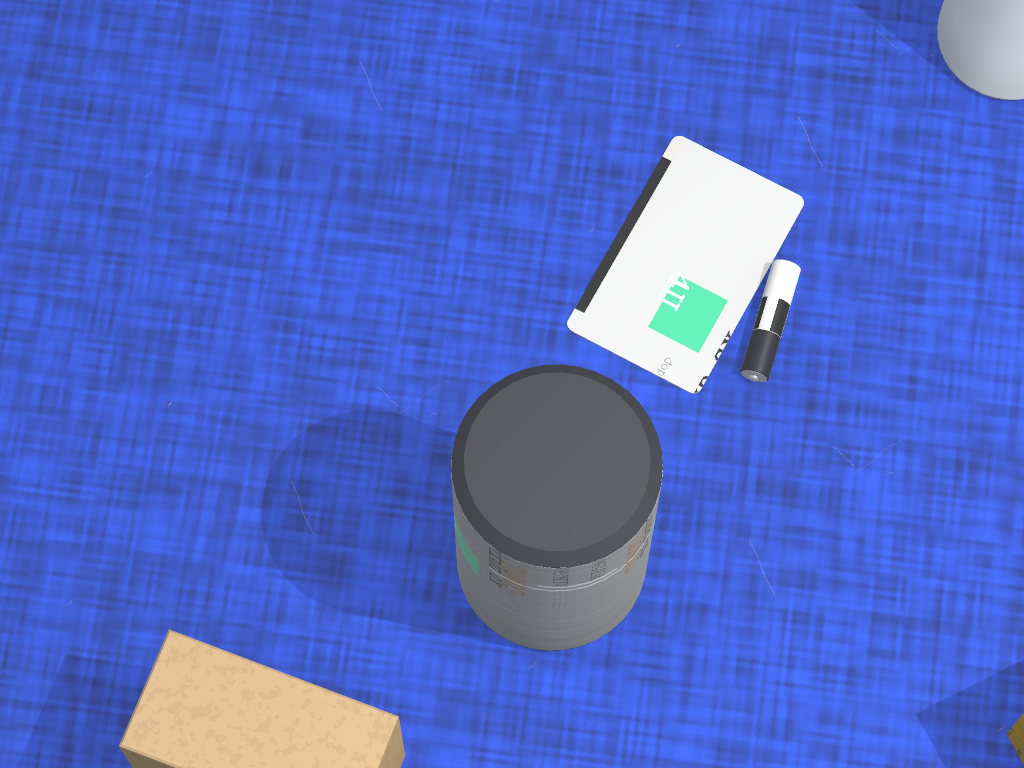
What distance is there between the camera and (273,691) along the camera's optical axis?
94.6 cm

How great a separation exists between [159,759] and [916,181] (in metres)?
0.351

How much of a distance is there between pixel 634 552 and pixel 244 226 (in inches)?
8.70

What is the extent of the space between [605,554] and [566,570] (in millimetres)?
13

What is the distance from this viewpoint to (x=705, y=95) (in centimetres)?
108.5

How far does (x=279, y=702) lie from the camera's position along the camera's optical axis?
945 millimetres

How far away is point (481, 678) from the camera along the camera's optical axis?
1016 mm

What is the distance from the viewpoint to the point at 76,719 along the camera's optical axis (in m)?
1.011

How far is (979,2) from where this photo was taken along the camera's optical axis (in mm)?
1025

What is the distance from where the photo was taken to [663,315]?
41.61 inches

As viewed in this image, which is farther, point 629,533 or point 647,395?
point 647,395

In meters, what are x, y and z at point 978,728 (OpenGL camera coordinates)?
(0.160, -0.118, -1.011)

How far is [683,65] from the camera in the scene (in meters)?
1.088

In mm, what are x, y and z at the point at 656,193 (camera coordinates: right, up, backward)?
(53, 69, -1072)

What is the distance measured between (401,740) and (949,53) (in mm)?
325

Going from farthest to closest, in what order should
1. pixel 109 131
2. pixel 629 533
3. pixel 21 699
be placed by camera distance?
pixel 109 131, pixel 21 699, pixel 629 533

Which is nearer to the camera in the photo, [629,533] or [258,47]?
[629,533]
